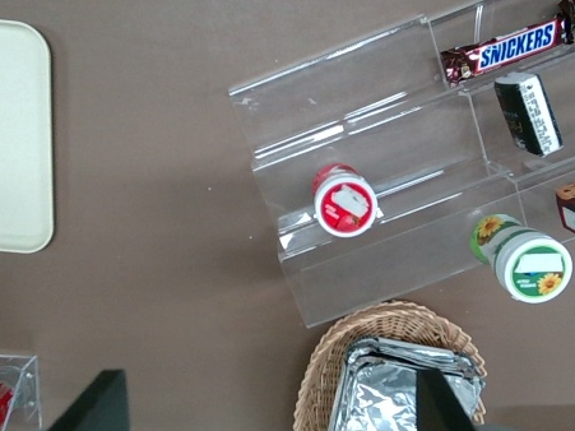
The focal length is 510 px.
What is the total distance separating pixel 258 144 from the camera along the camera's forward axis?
577mm

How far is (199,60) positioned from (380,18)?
0.202 m

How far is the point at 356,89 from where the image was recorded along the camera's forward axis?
0.555 meters

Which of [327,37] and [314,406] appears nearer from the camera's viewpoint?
[327,37]

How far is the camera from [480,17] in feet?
1.758

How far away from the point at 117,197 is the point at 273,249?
0.630 ft

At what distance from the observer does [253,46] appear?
1.801 ft

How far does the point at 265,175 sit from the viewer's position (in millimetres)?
585

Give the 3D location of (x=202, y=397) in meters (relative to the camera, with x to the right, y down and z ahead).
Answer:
(-0.110, 0.235, 0.668)

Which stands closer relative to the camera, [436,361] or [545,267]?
[545,267]

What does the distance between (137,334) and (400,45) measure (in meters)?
0.469

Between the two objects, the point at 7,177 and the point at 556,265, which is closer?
the point at 556,265

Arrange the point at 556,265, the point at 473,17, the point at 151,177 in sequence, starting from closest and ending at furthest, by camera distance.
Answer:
the point at 556,265 → the point at 473,17 → the point at 151,177

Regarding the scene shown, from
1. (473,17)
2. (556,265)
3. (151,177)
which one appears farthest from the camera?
(151,177)

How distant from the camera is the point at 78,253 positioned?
62.0 cm

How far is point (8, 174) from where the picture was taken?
23.46 inches

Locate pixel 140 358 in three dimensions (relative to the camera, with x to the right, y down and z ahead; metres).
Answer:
(-0.184, 0.181, 0.655)

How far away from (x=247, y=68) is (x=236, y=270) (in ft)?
0.787

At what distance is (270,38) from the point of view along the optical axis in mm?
546

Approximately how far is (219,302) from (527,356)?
0.397 m

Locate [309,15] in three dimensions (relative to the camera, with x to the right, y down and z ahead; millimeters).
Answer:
(23, -215, 539)

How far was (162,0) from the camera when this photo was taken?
1.767ft

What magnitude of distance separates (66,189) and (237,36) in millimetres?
264
